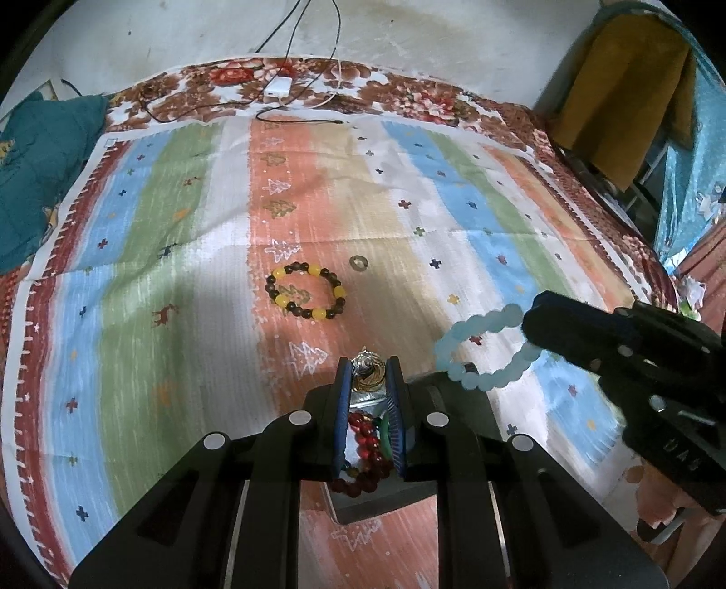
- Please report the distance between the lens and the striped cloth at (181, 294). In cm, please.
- about 24.9 cm
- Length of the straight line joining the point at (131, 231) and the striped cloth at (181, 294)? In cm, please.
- about 15.2 cm
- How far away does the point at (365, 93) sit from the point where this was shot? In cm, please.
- about 65.4 cm
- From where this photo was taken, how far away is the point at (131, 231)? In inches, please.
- about 10.6 in
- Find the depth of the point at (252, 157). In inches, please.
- about 15.6 in
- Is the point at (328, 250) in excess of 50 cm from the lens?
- nope
